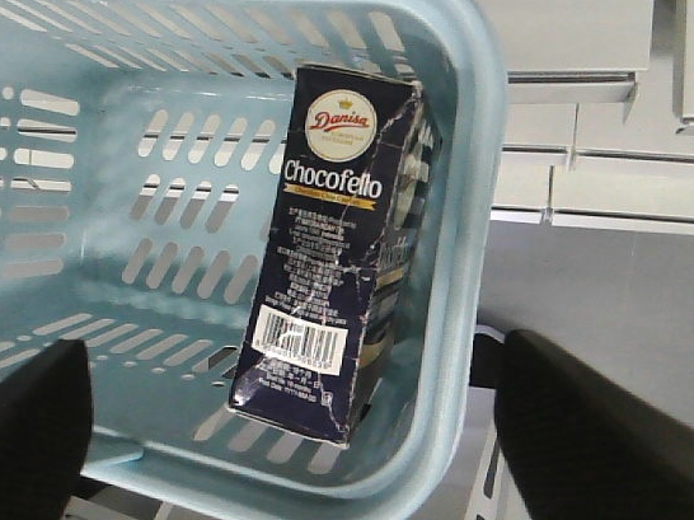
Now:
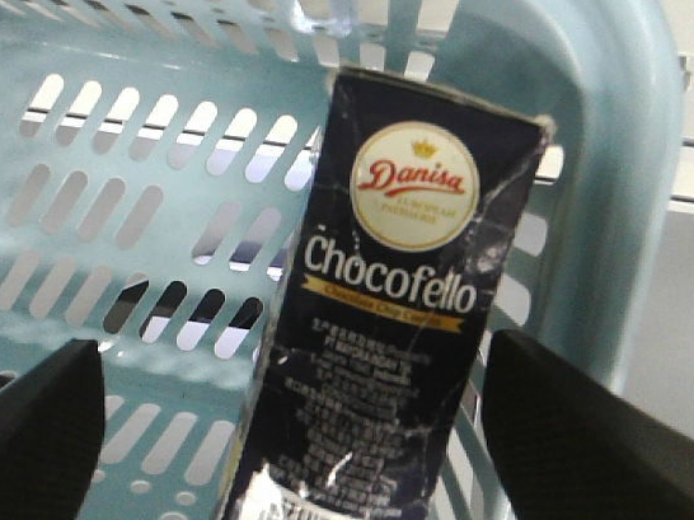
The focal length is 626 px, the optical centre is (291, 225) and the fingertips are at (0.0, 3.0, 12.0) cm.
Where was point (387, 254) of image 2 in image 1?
[326, 165]
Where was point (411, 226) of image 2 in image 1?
[339, 147]
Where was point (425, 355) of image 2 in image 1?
[351, 222]
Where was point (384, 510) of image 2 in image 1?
[335, 319]
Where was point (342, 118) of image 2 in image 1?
[301, 91]
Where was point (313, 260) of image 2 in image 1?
[289, 174]
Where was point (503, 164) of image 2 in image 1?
[391, 109]
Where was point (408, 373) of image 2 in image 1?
[342, 233]
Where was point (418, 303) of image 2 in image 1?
[345, 191]
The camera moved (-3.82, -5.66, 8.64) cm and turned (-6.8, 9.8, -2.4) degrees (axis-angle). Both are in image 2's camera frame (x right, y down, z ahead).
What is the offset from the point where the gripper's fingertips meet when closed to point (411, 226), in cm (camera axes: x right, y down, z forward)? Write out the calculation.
Match in image 1: (339, 147)
Lens distortion: small
With the camera's turn undone = (339, 147) rotated by (6.8, -9.8, 2.4) degrees = (236, 70)
Shift in x = 236 − 411 = -175 px
Pixels from centre = 236 − 291 = -55 px
Depth = (focal length × move right − pixels from centre × move ahead) / shift = (626 × (-3.82) − (-55) × 8.64) / (-175) = (-2391.32 − (-475.2)) / (-175) = -1916.12 / (-175) = 10.9 cm
Right of the camera = (x − centre x) × depth / focal length = (411 − 291) × 10.9 / 626 = 2.1 cm
Down from the camera = (y − centre y) × depth / focal length = (226 − 225) × 10.9 / 626 = 0.0 cm
From the fingertips = (right, down, depth) − fingertips = (2.1, 0.0, 10.9) − (0.0, 3.0, 12.0) = (2.1, -3.0, -1.1) cm
Between the fingers? no
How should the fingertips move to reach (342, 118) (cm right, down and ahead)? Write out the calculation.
Match in image 1: (301, 91)
Lens distortion: small
With the camera's turn undone = (301, 91) rotated by (6.8, -9.8, 2.4) degrees = (199, 7)
Shift in x = 199 − 342 = -143 px
Pixels from centre = 199 − 291 = -92 px
Depth = (focal length × move right − pixels from centre × move ahead) / shift = (626 × (-3.82) − (-92) × 8.64) / (-143) = (-2391.32 − (-794.88)) / (-143) = -1596.44 / (-143) = 11.2 cm
Right of the camera = (x − centre x) × depth / focal length = (342 − 291) × 11.2 / 626 = 0.9 cm
Down from the camera = (y − centre y) × depth / focal length = (118 − 225) × 11.2 / 626 = -1.9 cm
From the fingertips = (right, down, depth) − fingertips = (0.9, -1.9, 11.2) − (0.0, 3.0, 12.0) = (0.9, -4.9, -0.8) cm
Between the fingers? no
